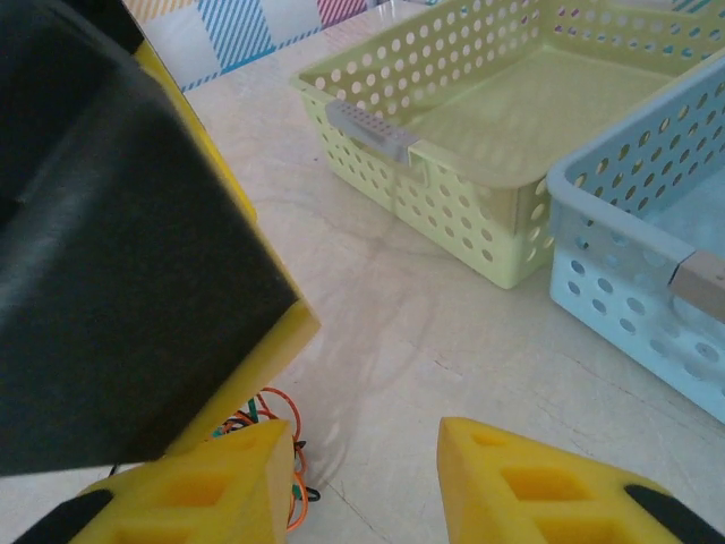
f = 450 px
**Question:** camera to the spot at column 306, row 507 distance pls
(Unit: m) Round it. Just the number.
**Answer:** 0.19

**Question:** How far from the camera would you say the spot at column 352, row 499 is (m)? Round it. Just the number.
**Answer:** 0.19

**Question:** Find the distance between the spot at column 400, row 48 and the spot at column 466, row 186. (Unit: m) Round it. Just the number.
**Answer:** 0.19

**Question:** Need the camera-distance difference: the spot at column 557, row 79 minus the spot at column 160, row 355. (Unit: m) Round it. Just the number.
**Answer:** 0.34

**Question:** distance from camera to the spot at column 154, row 61 (m)? Round it. Just the number.
**Answer:** 0.12

**Question:** Would you say the spot at column 466, row 186 lies more than 0.1 metres from where the camera is? Write 1 for yes and 0 for no.
**Answer:** 1

**Question:** How far off is the spot at column 400, row 48 from whoever took this picture (m)? Round it. Just the number.
**Answer:** 0.35

